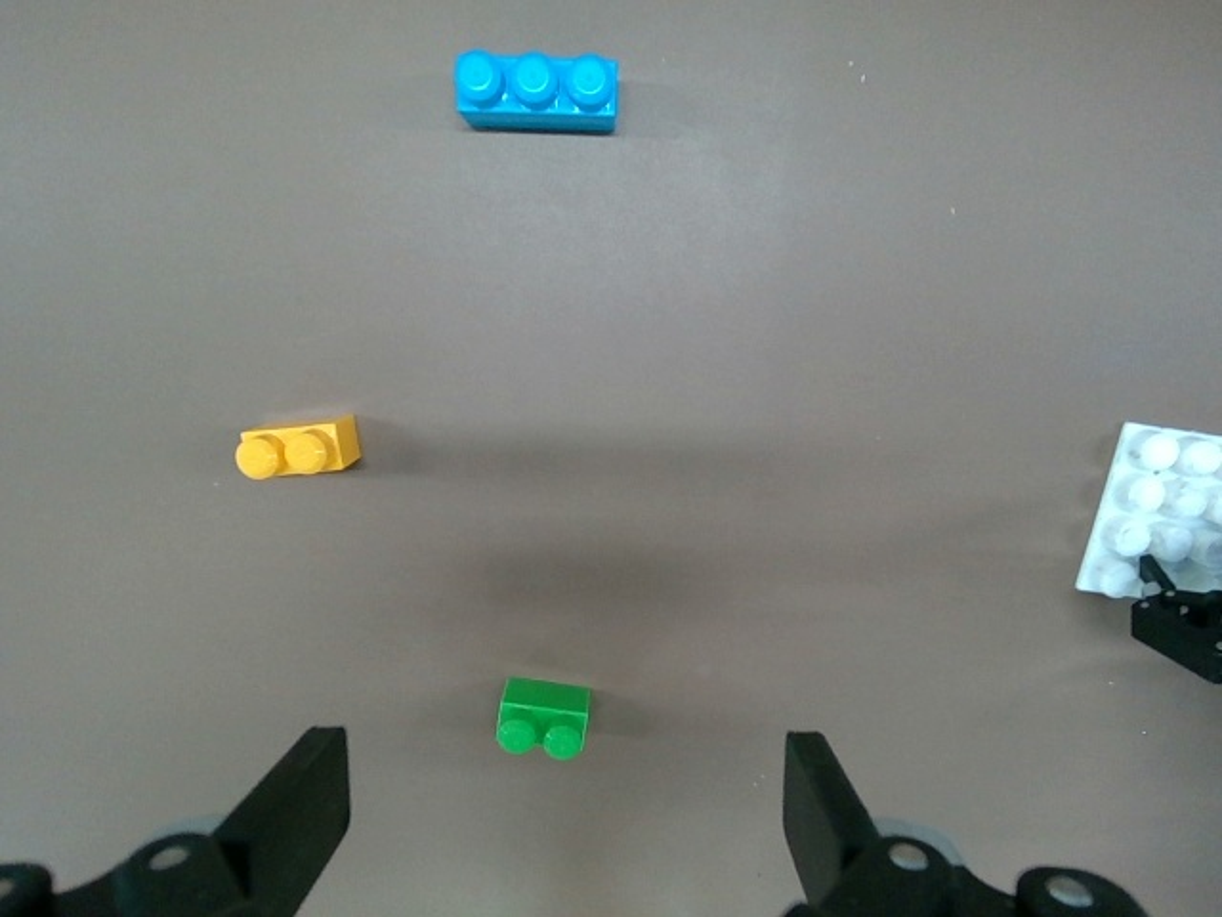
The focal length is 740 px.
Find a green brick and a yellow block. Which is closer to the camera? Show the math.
Green brick: at (545, 715), depth ≈ 52.0 cm
Yellow block: at (316, 447), depth ≈ 46.5 cm
Depths: 46.5 < 52.0
Answer: yellow block
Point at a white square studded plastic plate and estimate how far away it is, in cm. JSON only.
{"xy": [1159, 507], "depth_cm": 52.2}
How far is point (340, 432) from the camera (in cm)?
48.7
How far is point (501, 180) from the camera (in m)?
0.48
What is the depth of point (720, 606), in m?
0.55
